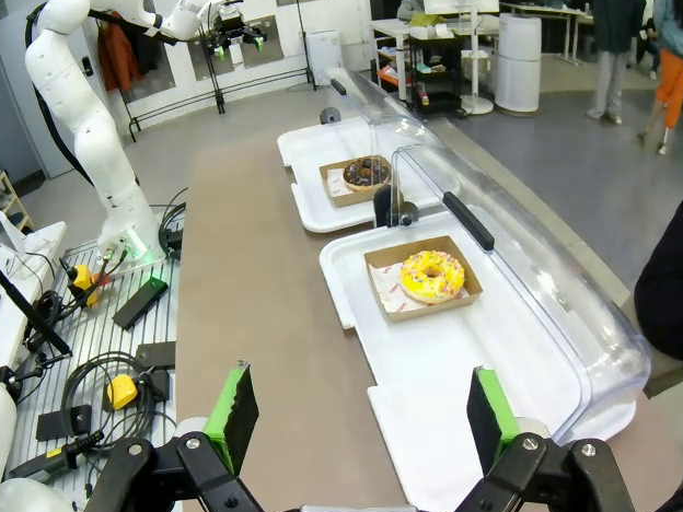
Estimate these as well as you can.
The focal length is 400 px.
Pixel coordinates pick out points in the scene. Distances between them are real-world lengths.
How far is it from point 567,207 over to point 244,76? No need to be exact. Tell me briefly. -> Best guess: 11 feet.
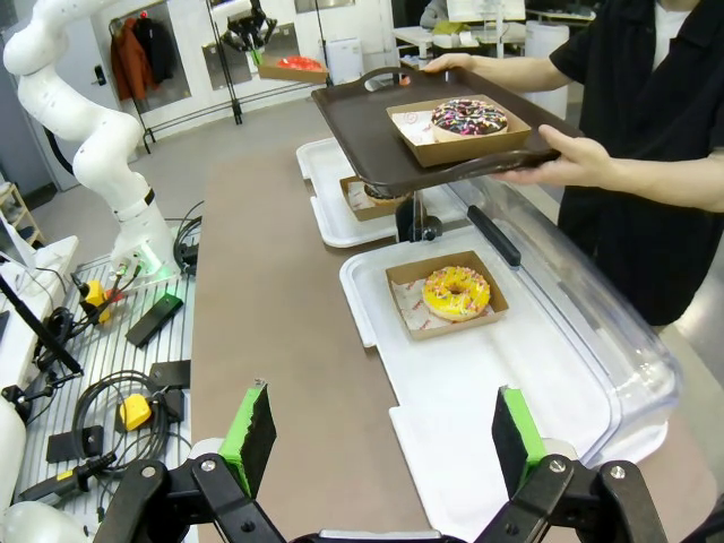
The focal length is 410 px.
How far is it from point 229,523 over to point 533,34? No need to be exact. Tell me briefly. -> Best guess: 11 feet.
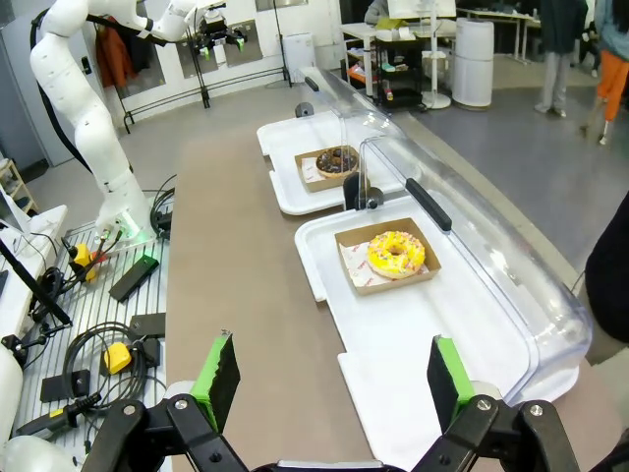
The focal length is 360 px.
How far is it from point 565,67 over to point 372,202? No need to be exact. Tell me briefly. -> Best guess: 11 feet.
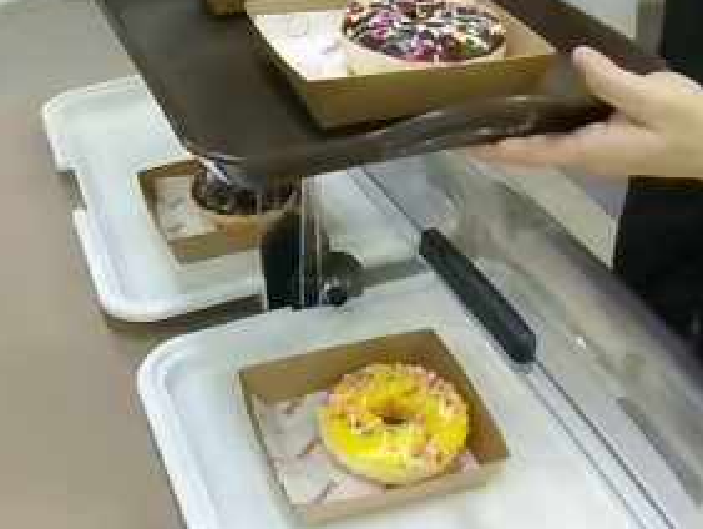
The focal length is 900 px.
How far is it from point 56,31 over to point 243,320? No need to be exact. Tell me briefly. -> Best guess: 11 feet.
